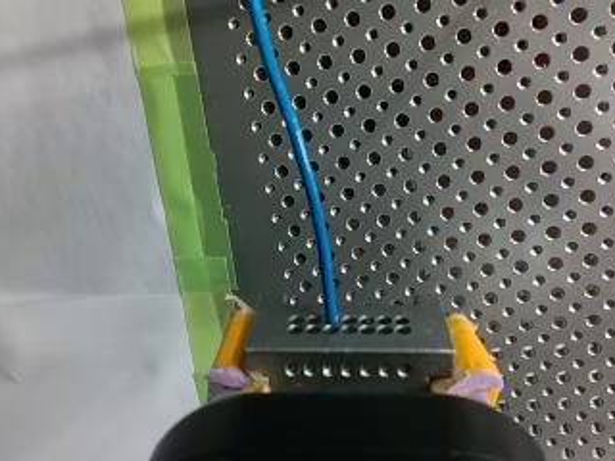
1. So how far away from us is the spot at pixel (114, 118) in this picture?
about 39.2 centimetres
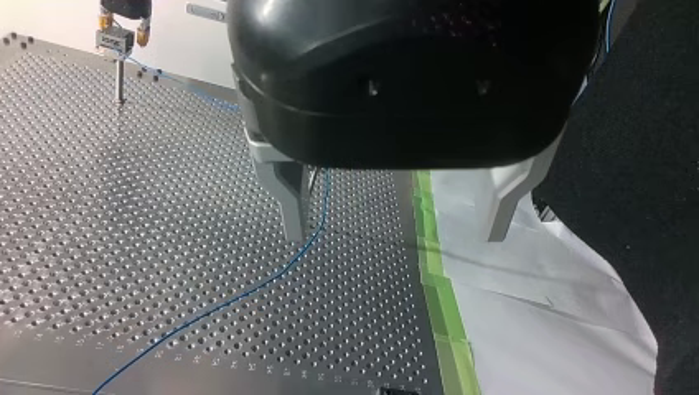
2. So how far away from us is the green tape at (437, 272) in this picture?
about 78.8 centimetres
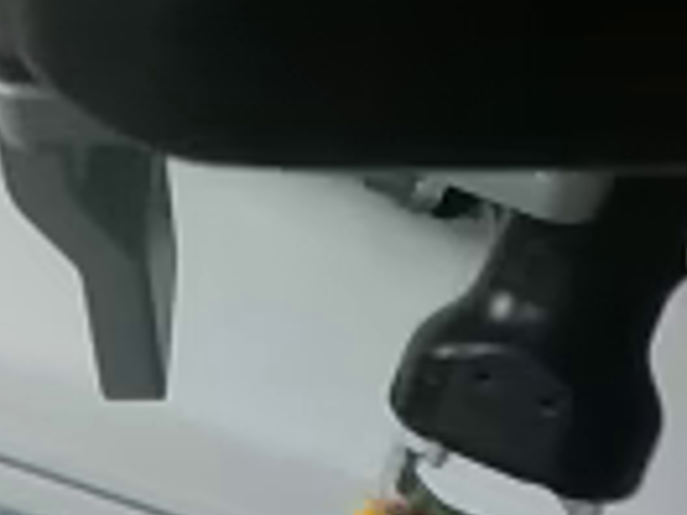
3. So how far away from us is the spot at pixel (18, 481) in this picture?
about 105.7 centimetres
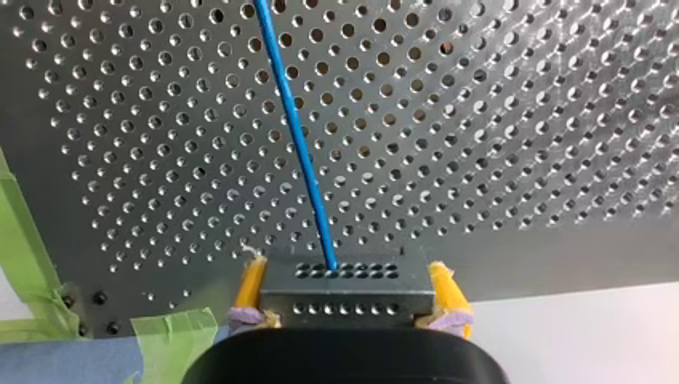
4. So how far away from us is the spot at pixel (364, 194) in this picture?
about 35.1 centimetres
